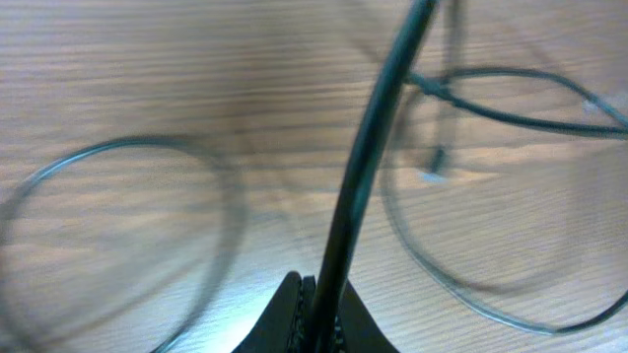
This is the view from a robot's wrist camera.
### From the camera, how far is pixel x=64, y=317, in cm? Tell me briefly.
The camera is separated from pixel x=64, y=317 by 19.2 cm.

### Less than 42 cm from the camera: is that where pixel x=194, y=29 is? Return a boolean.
true

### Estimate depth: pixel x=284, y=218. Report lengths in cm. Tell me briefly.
The camera is separated from pixel x=284, y=218 by 22.2 cm.

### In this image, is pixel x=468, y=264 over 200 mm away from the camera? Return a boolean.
true

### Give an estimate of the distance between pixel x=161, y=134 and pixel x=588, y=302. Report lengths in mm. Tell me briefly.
As the crow flies, pixel x=161, y=134 to pixel x=588, y=302 is 355 mm.

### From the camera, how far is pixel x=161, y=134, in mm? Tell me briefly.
From the viewpoint of this photo, pixel x=161, y=134 is 214 mm away.

